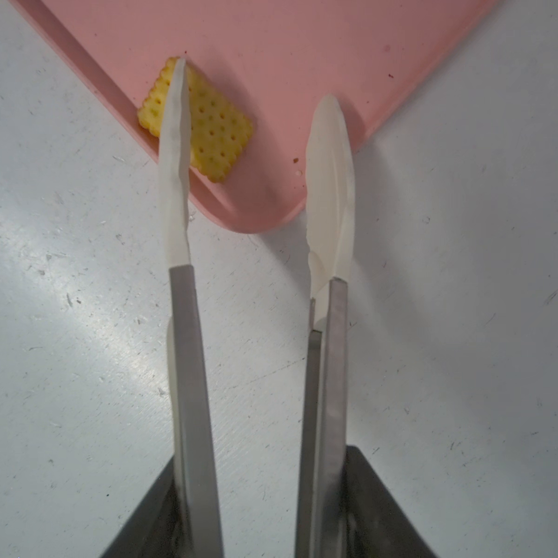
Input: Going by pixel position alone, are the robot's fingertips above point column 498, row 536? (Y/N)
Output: Y.
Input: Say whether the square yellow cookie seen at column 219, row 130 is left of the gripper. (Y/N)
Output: Y.
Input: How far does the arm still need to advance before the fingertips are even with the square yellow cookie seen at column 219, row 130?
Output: Approximately 10.1 centimeters.
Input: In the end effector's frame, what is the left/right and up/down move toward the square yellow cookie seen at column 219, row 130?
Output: 1.5 centimeters to the left, 8.4 centimeters up.
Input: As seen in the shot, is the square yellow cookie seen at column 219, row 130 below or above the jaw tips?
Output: Above.
